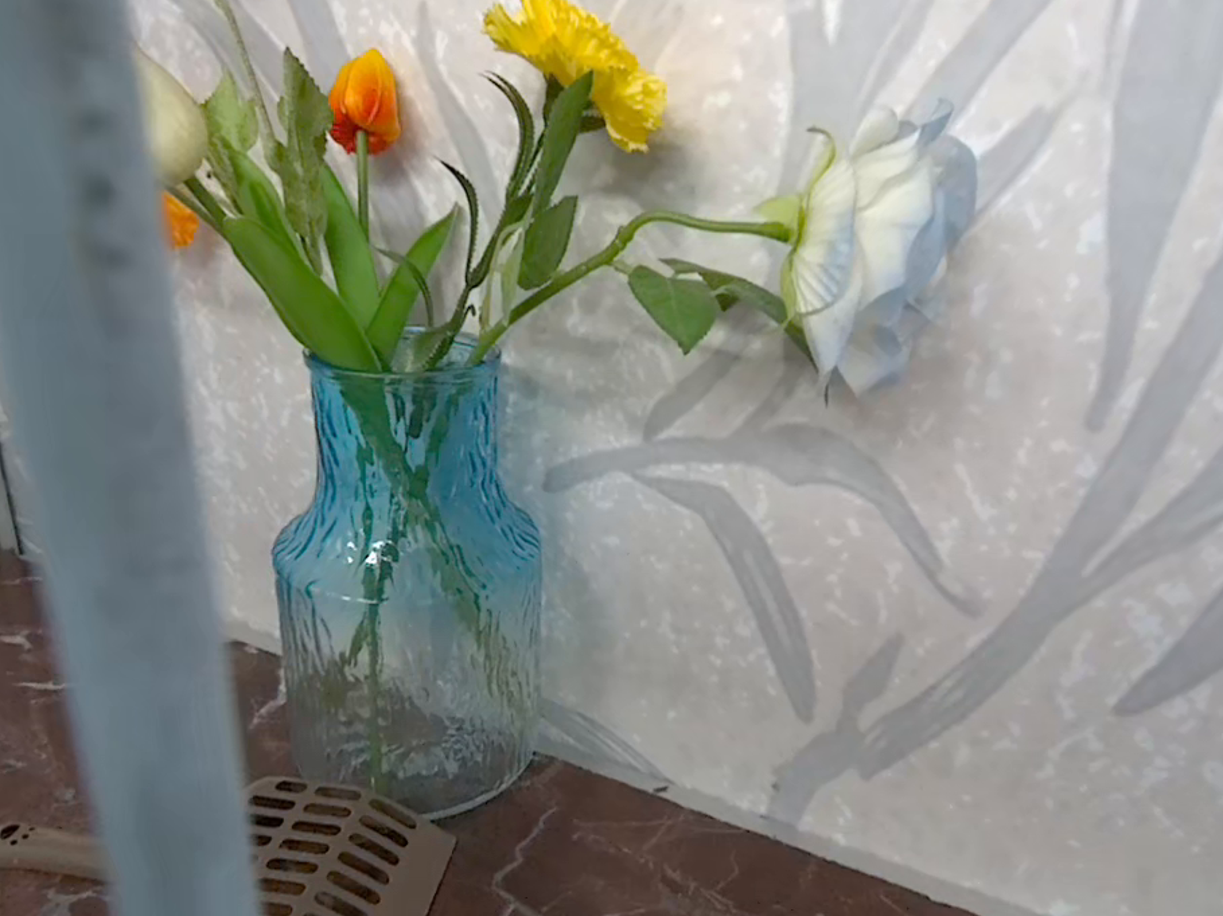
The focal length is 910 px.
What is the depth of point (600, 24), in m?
0.34
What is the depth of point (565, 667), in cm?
49.8
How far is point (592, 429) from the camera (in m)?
0.45
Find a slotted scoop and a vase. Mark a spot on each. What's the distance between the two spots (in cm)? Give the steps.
Slotted scoop: at (349, 856), depth ≈ 37.7 cm
Vase: at (412, 548), depth ≈ 40.0 cm
Difference across the image ≈ 12.1 cm
Depth difference = 40.0 - 37.7 = 2.3 cm
Straight-line distance = sqrt(difference across the image^2 + depth difference^2) = sqrt(12.1^2 + 2.3^2) = 12.3 cm
